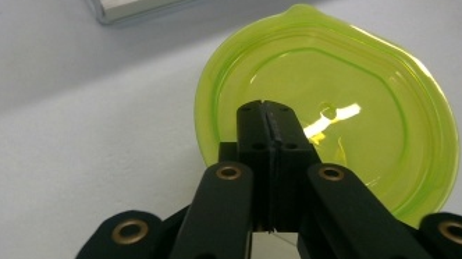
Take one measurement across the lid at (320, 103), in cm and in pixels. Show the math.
Real size: about 14.1 cm
Endpoints: (205, 69), (458, 144)
Apparent size = sqrt((458 - 205)^2 + (144 - 69)^2) = 264 px
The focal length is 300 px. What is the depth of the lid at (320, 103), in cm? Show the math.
Distance = focal length * real size / apparent size = 300 * 14.1 / 264 = 16.0 cm
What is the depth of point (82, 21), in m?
0.210
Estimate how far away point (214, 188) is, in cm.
7.4
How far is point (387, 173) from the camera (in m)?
0.165
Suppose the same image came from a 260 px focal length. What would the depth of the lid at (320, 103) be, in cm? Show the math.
Distance = focal length * real size / apparent size = 260 * 14.1 / 264 = 13.9 cm
